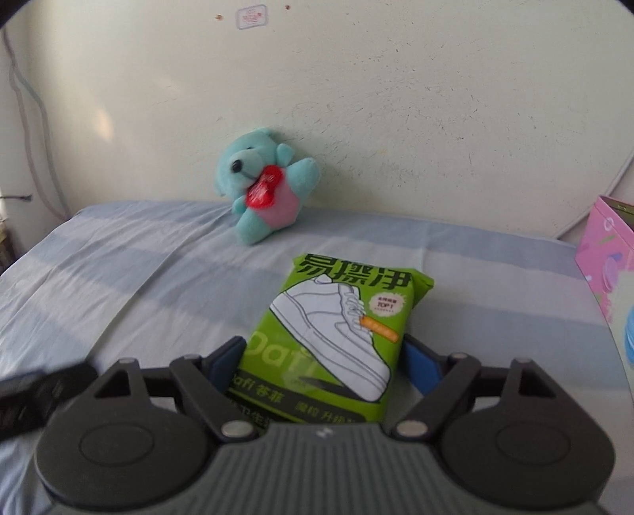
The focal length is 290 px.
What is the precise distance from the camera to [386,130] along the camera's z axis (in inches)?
9.50

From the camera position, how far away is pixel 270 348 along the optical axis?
11.5 centimetres

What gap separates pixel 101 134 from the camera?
1.051 ft

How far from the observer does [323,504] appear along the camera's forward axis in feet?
0.12

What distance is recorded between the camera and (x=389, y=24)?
0.578 feet

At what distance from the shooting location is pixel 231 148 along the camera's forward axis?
0.830ft

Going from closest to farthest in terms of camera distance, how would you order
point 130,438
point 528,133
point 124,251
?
point 130,438
point 528,133
point 124,251

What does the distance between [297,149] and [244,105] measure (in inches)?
2.94

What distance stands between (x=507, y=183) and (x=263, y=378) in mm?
266

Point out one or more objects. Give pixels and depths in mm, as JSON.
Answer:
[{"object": "green wipes pack", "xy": [337, 336], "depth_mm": 113}, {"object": "striped bed", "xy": [139, 277], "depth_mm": 221}, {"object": "teal bear", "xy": [266, 190], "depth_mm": 231}]

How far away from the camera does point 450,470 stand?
43 mm

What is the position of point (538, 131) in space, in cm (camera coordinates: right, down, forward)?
(19.2, -12.9, 19.1)

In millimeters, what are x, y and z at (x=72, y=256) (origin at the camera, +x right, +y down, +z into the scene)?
(-312, -22, 264)

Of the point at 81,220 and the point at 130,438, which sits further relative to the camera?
the point at 81,220

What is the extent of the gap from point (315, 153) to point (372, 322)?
8.33 inches

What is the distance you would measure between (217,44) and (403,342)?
313 millimetres

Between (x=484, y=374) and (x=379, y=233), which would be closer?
(x=484, y=374)

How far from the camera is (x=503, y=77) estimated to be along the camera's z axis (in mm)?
175
